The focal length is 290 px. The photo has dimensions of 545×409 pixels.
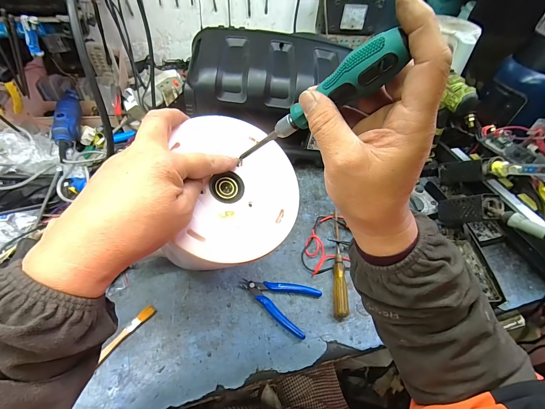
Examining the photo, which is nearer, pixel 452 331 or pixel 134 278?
pixel 452 331

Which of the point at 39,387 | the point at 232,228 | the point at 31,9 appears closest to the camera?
the point at 39,387

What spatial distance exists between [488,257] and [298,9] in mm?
770

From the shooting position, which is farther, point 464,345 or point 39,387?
point 464,345

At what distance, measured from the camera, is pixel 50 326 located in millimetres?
163

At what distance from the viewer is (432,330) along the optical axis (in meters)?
0.255

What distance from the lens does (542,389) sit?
25.2cm

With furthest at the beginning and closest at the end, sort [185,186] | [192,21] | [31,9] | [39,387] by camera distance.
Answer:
[192,21]
[31,9]
[185,186]
[39,387]

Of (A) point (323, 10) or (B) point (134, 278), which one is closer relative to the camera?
(B) point (134, 278)

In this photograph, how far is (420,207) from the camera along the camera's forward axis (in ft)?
1.807

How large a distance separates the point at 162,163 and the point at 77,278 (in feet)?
0.319

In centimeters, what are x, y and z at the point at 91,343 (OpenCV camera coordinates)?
(-11.8, 9.1, 18.6)

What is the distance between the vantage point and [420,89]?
6.99 inches

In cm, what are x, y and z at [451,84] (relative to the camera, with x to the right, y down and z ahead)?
(34.8, -23.5, 55.7)

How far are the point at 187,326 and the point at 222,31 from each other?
21.00 inches

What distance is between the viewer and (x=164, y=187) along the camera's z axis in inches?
8.59

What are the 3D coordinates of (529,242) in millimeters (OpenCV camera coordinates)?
(468, 70, 519)

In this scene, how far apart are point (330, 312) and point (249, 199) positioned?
0.250 metres

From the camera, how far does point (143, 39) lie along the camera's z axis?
753 mm

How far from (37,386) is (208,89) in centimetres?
45.9

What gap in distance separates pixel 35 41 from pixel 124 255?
1.651ft

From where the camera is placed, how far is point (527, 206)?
55.4cm

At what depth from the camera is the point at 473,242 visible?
0.523 metres
